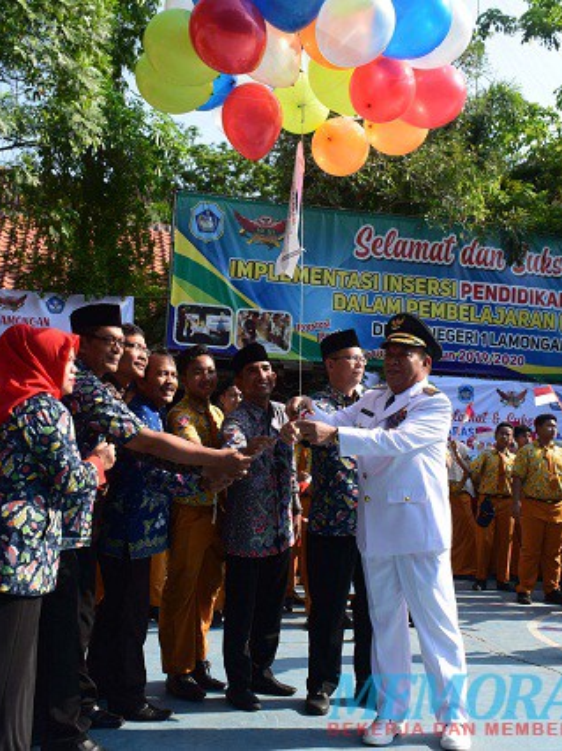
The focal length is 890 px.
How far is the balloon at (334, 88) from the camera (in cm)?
555.9
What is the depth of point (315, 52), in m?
5.172
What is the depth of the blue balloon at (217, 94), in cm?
582.4
